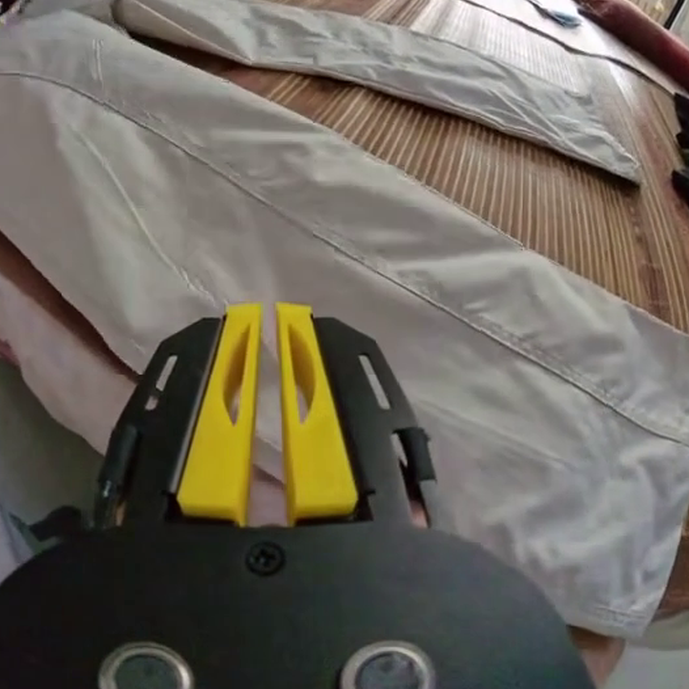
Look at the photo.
### Checking: how far is pixel (590, 139) from my camera right now?
0.439 meters.

### Pixel (570, 55) is it farther from camera than pixel (487, 459)? Write 1 for yes and 0 for no.
1

### Which is the far one, pixel (515, 83) or pixel (115, 333)?
Pixel (515, 83).

### How far does the camera sit from pixel (381, 428)?
0.080 meters.

### I'd like the distance from the camera to pixel (351, 349).
0.099 meters.

